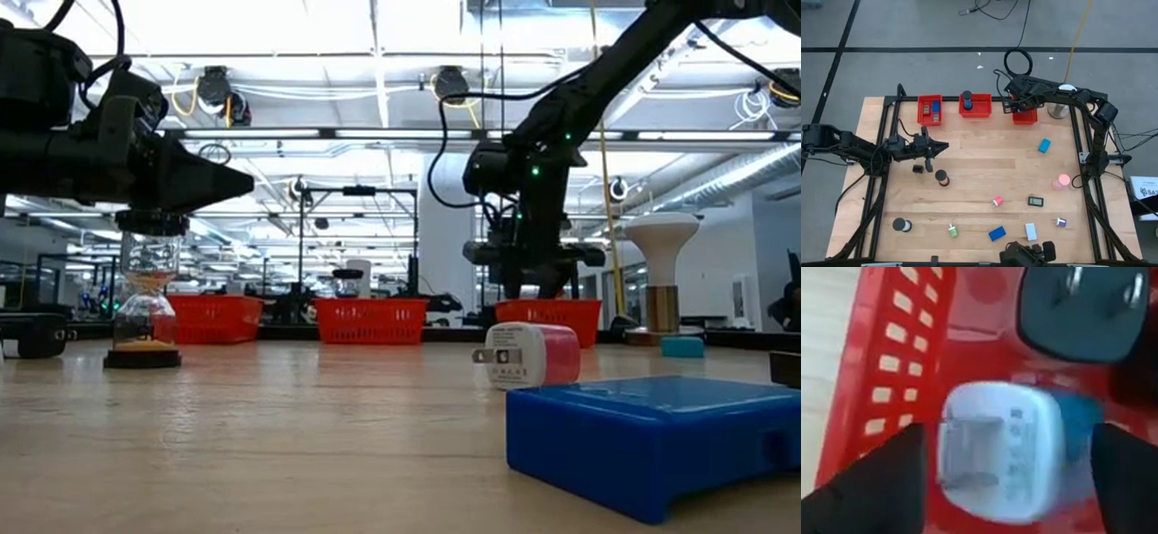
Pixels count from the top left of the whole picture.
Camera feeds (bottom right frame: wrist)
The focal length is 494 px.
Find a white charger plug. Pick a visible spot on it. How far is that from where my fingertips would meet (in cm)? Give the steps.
Where the fingertips would meet: pixel (1009, 443), depth ≈ 10.9 cm
White charger plug: pixel (997, 452), depth ≈ 10.6 cm
Ahead = object depth - fingertip depth = 10.6 - 10.9 = -0.3 cm
Right of the fingertips ≈ -0.3 cm
Down from the fingertips ≈ 0.1 cm
Distance = √(ahead² + right² + down²) = √((-0.3)² + (-0.3)² + 0.1²) = 0.4 cm
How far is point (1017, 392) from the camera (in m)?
0.106
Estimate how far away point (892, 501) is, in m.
0.076
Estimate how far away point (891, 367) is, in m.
0.107
